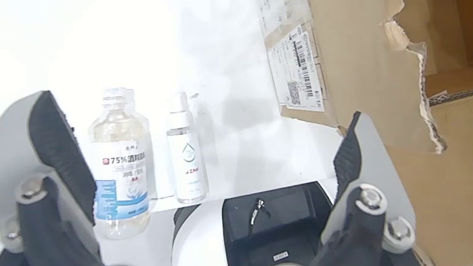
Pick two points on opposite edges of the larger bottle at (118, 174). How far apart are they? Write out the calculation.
Physical size ≈ 18.7 cm
Endpoints: (117, 88), (119, 239)
Apparent size = √((119 - 117)² + (239 - 88)²) = 151 px
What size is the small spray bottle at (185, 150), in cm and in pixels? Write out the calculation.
Physical size ≈ 14.5 cm
Endpoints: (177, 93), (193, 203)
Apparent size = √((193 - 177)² + (203 - 93)²) = 111 px
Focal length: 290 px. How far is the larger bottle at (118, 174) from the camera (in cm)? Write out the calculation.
Depth = focal length · physical size / apparent size = 290 · 18.7 / 151 = 35.9 cm
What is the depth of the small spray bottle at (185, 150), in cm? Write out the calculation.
Depth = focal length · physical size / apparent size = 290 · 14.5 / 111 = 37.9 cm
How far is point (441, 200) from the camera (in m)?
0.20
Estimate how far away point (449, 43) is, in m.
0.41
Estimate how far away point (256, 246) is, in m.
0.79
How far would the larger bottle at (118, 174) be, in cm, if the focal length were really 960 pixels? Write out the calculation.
Depth = focal length · physical size / apparent size = 960 · 18.7 / 151 = 118.9 cm
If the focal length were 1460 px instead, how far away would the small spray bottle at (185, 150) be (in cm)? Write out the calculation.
Depth = focal length · physical size / apparent size = 1460 · 14.5 / 111 = 190.7 cm
